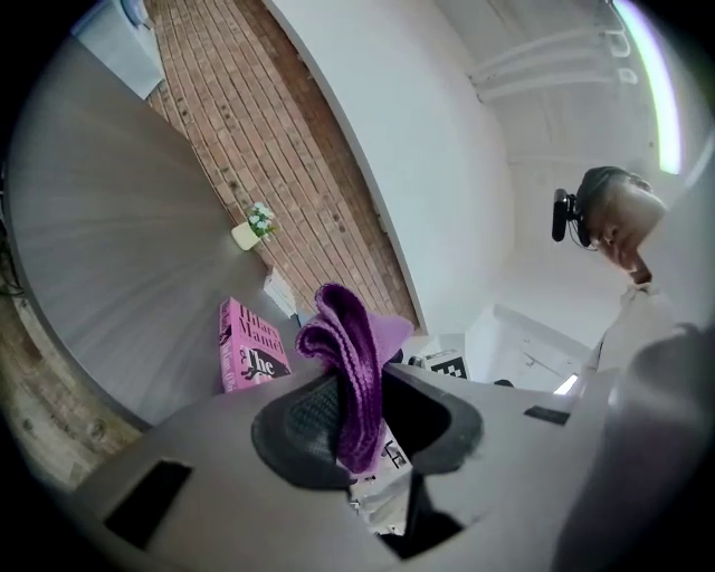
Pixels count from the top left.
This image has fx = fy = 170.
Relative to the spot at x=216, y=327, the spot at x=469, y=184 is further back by 778 millimetres.
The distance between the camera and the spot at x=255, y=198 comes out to 661 millimetres.
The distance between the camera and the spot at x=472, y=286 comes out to 1379 millimetres.
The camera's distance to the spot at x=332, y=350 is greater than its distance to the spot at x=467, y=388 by 30 millimetres.
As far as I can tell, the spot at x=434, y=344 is 1320 millimetres from the camera.
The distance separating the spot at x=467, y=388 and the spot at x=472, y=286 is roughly 1627 millimetres.
